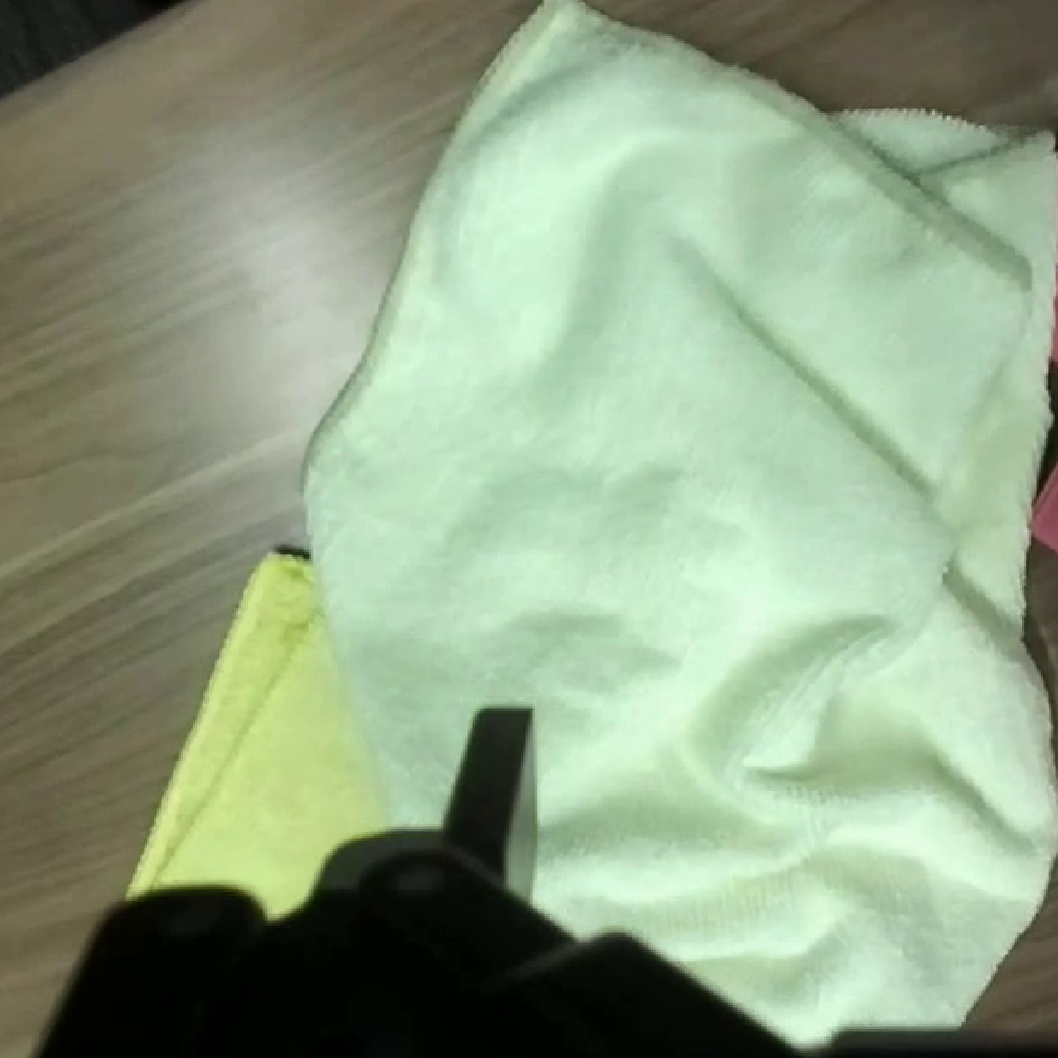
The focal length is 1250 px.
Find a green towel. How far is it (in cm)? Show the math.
Location: (701, 472)
Endpoints: (335, 403), (1025, 620)
Size in pixels = sqrt((1025 - 335)**2 + (620 - 403)**2) = 723 px
Real size ~ 18.6 cm
Distance from the camera = focal length * real size / size in pixels = 1250 * 18.6 / 723 = 32.2 cm
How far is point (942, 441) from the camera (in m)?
0.295
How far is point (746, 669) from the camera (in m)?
0.294
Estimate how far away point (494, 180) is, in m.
0.308
